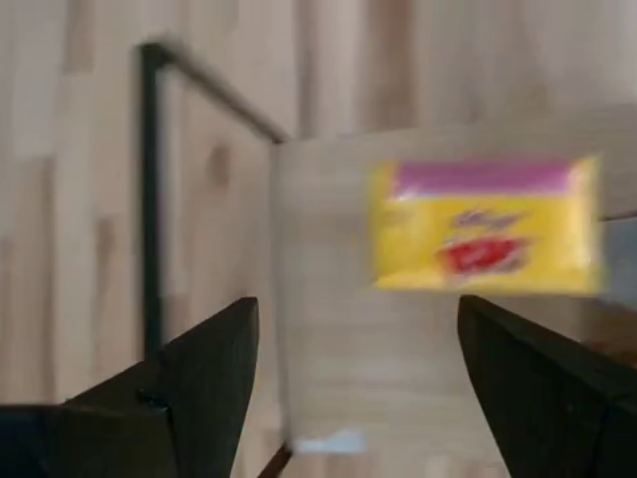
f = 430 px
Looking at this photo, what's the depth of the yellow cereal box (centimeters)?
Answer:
13.2 cm.
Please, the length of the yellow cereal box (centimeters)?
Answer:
6.8 cm.
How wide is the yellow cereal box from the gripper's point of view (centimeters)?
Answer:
4.0 cm.
